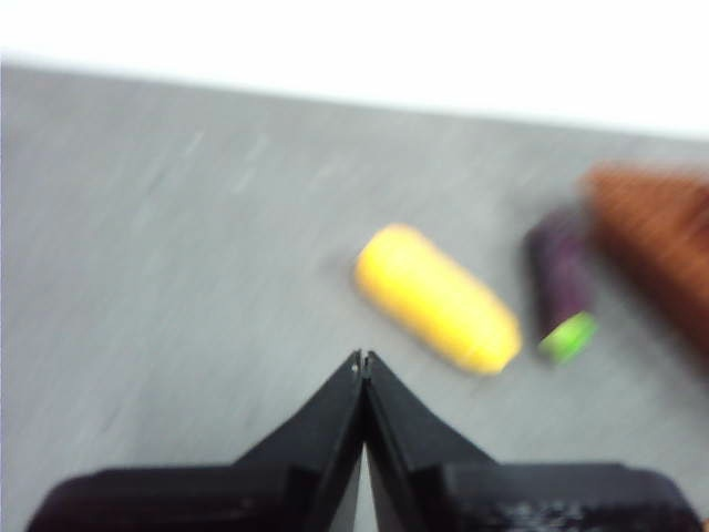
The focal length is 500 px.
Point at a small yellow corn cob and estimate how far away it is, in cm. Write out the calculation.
Position in the image: (438, 297)
Endpoints: (367, 244), (511, 359)
Size in the image = sqrt((511 - 367)^2 + (359 - 244)^2) = 184 px
True size ≈ 12.9 cm
Depth = focal length * true size / size in the image = 500 * 12.9 / 184 = 35.1 cm
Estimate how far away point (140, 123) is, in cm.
53.0
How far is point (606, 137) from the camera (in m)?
0.780
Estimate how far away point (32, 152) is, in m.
0.447
